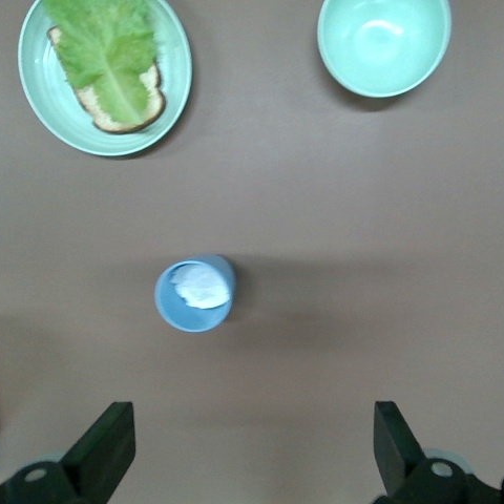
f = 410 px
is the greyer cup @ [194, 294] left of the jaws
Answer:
yes
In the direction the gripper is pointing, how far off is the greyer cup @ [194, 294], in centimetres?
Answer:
approx. 32.4 cm
